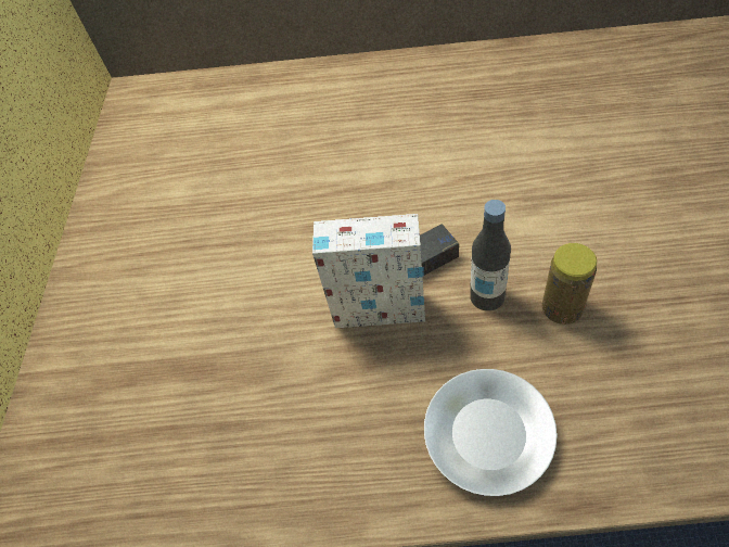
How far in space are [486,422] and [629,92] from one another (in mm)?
830

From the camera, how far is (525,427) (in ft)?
2.982

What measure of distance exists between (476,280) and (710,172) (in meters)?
0.560

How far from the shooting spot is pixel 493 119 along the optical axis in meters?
1.307

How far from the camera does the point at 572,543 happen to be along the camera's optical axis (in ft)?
4.714

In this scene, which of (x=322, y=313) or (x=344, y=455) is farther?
(x=322, y=313)

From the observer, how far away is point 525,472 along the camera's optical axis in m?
0.861

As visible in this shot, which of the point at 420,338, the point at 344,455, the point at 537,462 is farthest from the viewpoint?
the point at 420,338

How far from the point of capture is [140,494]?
3.049 ft

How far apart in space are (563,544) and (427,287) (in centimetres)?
80.1

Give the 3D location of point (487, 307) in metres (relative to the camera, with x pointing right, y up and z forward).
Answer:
(0.209, -0.058, 1.029)

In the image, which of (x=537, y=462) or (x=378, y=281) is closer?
(x=537, y=462)

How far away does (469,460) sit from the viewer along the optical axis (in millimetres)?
891

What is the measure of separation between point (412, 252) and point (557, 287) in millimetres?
237

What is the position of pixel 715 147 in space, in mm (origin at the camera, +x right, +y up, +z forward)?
(703, 253, 1192)

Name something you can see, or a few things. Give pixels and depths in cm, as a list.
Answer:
- bottle [490, 259]: 92.3 cm
- jar [568, 282]: 90.7 cm
- box [370, 269]: 91.6 cm
- plate [490, 432]: 91.1 cm

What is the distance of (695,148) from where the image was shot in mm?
1196

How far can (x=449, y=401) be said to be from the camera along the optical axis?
939mm
